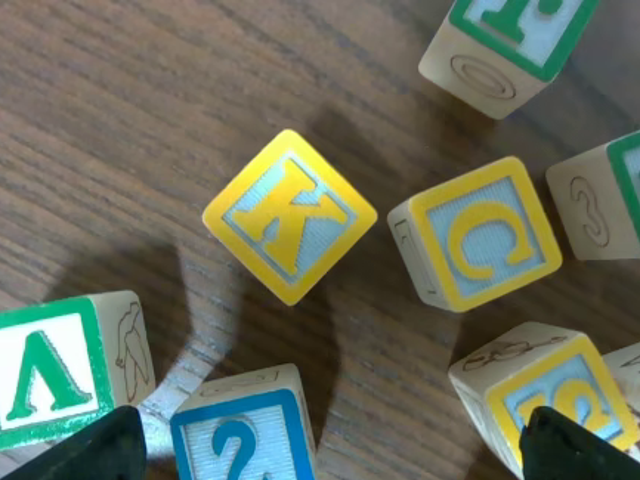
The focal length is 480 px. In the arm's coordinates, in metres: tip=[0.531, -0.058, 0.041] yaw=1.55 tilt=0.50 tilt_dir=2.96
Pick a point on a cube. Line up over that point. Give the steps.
Cube: pixel (243, 437)
Where the gripper would land: (314, 389)
Gap right in the image ≈ -0.018 m
Gap up in the image ≈ -0.005 m
Image right, in the arm's axes = (cos(yaw), sin(yaw)) = (cos(1.55), sin(1.55)) = (0.021, 1.000)
Image up, in the arm's axes = (-sin(yaw), cos(yaw)) = (-1.000, 0.021)
Move = gap right × image right + gap up × image up = -0.018 × (0.021, 1.000) + (-0.005) × (-1.000, 0.021) = (0.005, -0.018) m
Target = tip + move = (0.531, -0.058) + (0.005, -0.018) = (0.536, -0.076) m
Length of the move = √(0.005² + (-0.018)²) = 0.019 m
Already lined up (within 0.02 m)? 0.019 < 0.02, so yes
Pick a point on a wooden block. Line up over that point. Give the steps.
Wooden block: pixel (472, 234)
Where the gripper would land: (314, 389)
Gap right in the image ≈ 0.035 m
Gap up in the image ≈ 0.042 m
Image right, in the arm's axes = (cos(yaw), sin(yaw)) = (cos(1.55), sin(1.55)) = (0.021, 1.000)
Image up, in the arm's axes = (-sin(yaw), cos(yaw)) = (-1.000, 0.021)
Move = gap right × image right + gap up × image up = 0.035 × (0.021, 1.000) + 0.042 × (-1.000, 0.021) = (-0.041, 0.036) m
Target = tip + move = (0.531, -0.058) + (-0.041, 0.036) = (0.490, -0.022) m
Length of the move = √((-0.041)² + 0.036²) = 0.055 m
Already lined up (within 0.02 m)? 0.055 ≥ 0.02, so no
